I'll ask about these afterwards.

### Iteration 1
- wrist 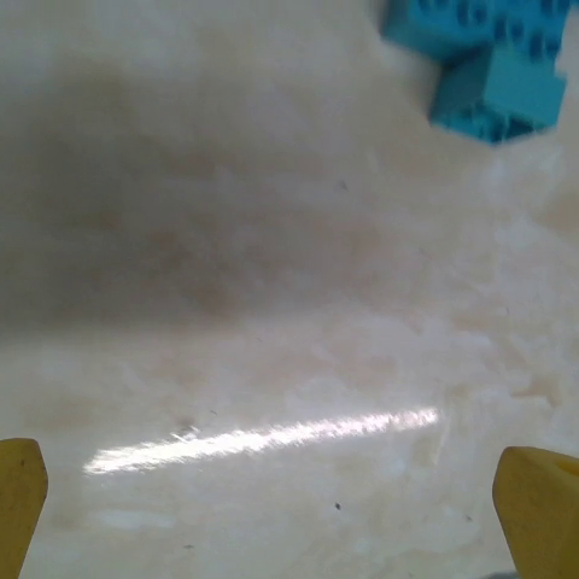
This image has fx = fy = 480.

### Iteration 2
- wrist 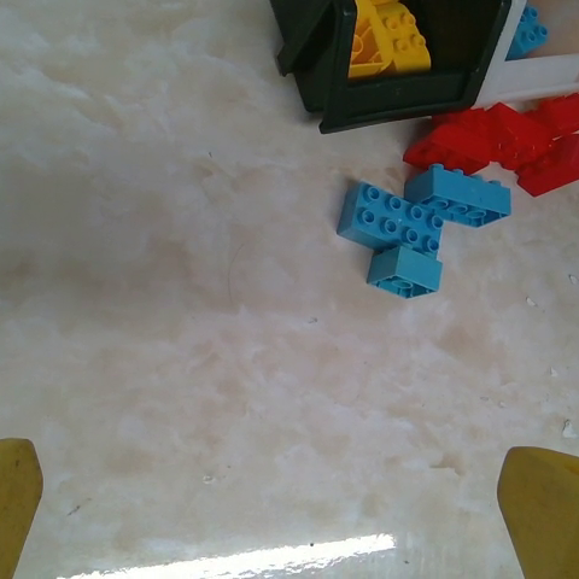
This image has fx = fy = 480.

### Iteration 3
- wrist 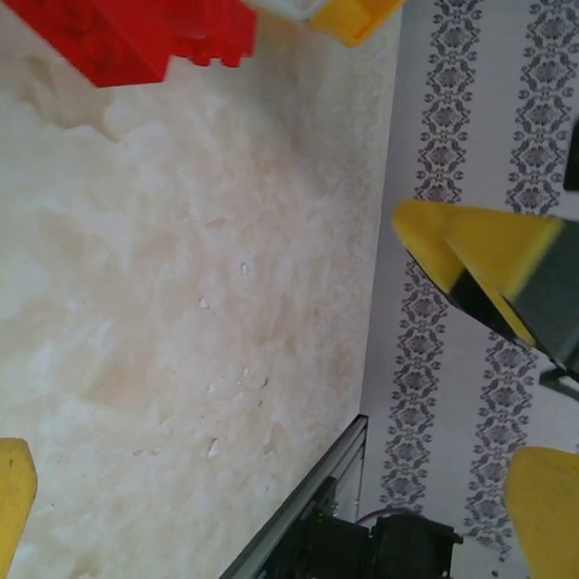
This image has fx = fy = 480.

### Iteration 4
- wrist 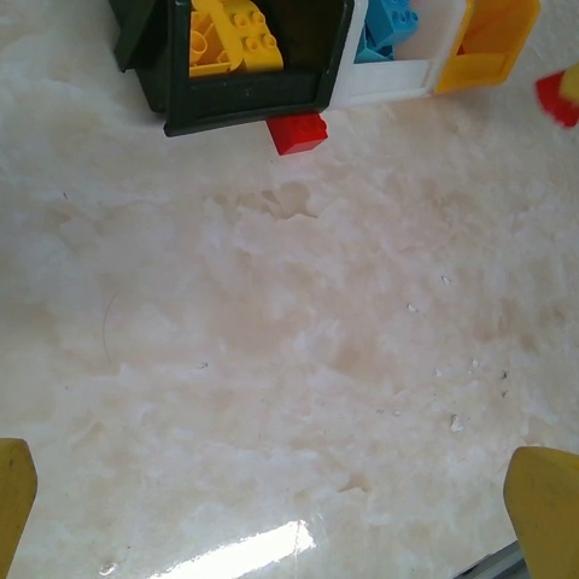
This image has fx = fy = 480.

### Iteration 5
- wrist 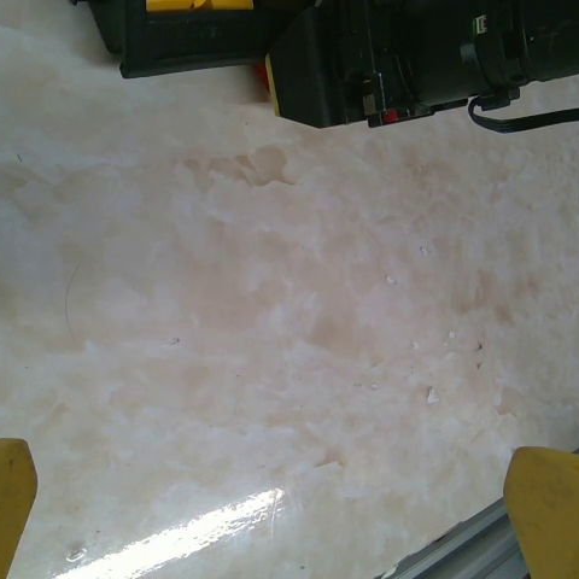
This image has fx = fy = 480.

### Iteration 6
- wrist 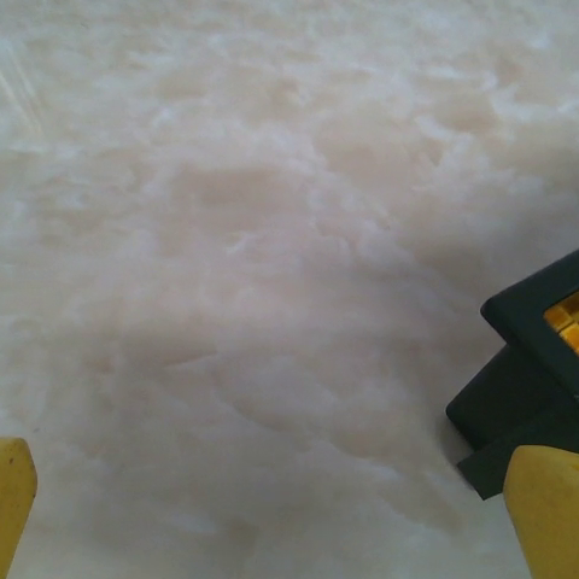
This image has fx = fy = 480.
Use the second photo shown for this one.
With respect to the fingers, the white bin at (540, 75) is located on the right.
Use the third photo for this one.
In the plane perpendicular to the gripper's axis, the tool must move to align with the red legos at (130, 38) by 2 inches to the left and 3 inches up.
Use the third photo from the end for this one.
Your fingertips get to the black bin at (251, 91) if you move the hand 0 inches to the left, 2 inches up and 9 inches forward.
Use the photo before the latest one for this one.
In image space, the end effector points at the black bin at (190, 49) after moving up.
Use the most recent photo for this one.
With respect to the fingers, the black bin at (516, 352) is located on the right.
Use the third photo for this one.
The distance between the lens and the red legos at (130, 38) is 6 inches.
